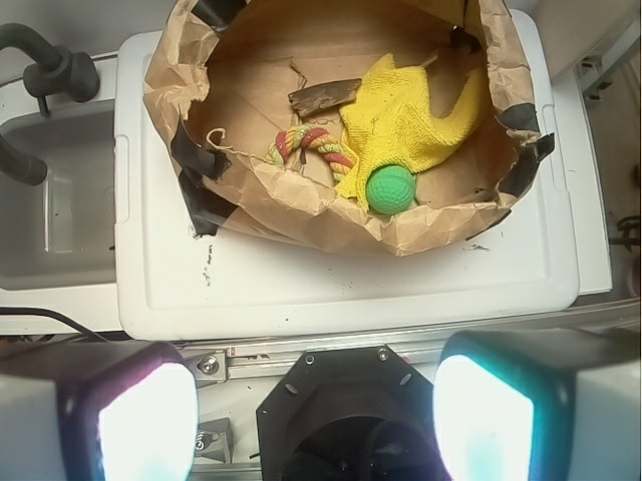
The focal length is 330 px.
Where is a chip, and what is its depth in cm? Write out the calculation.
Position in the image: (323, 96)
Opposite edges: (291, 107), (360, 84)
Size in the image = √((360 - 291)² + (107 - 84)²) = 73 px
Actual size ≈ 6.3 cm
Distance from the camera = focal length × actual size / size in the image = 330 × 6.3 / 73 = 28.5 cm
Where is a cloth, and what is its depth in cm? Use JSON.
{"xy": [412, 115], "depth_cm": 25.1}
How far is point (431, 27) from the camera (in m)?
0.284
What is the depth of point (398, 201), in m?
0.260
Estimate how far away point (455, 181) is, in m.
0.283
